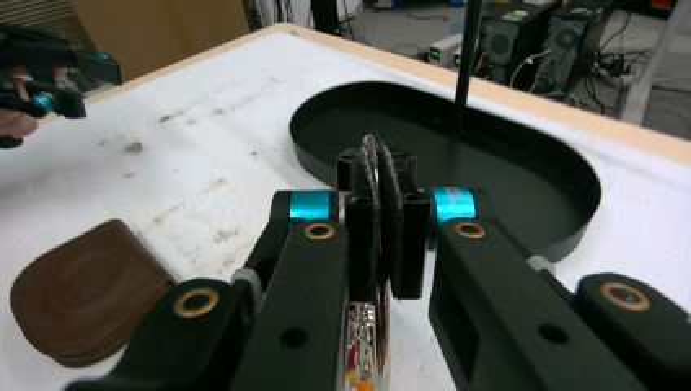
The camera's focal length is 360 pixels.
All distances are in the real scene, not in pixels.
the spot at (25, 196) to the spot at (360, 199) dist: 17.6 inches
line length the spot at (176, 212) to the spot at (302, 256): 12.1 inches
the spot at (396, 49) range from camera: 81.6 inches
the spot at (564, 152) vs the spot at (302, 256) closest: the spot at (302, 256)
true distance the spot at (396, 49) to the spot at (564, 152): 76.8 inches
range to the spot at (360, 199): 3.4 inches
